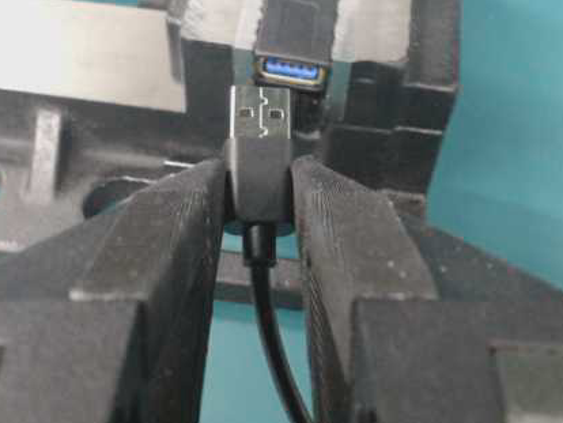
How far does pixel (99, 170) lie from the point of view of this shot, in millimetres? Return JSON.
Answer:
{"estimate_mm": 249}
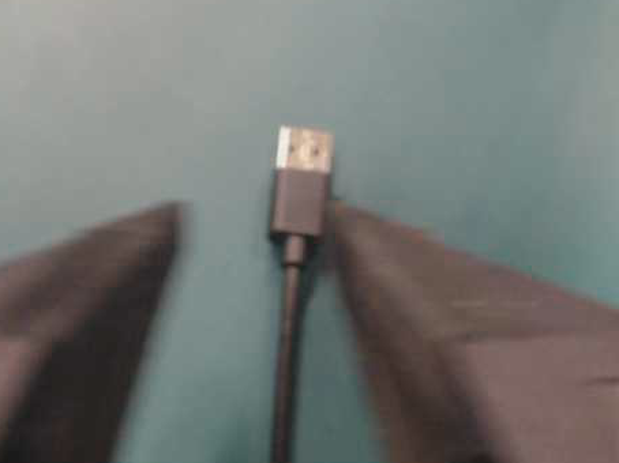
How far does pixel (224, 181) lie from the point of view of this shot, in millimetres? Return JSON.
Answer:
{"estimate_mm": 207}
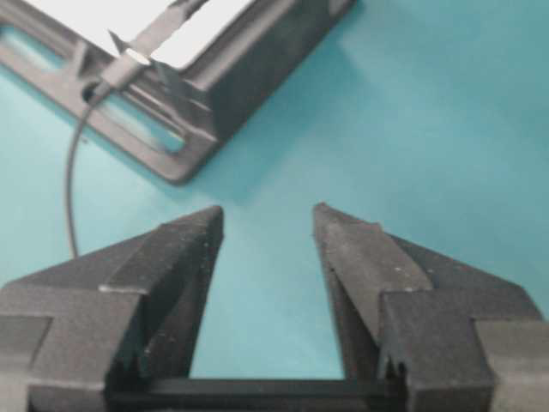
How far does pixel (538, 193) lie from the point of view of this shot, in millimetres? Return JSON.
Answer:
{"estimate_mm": 286}
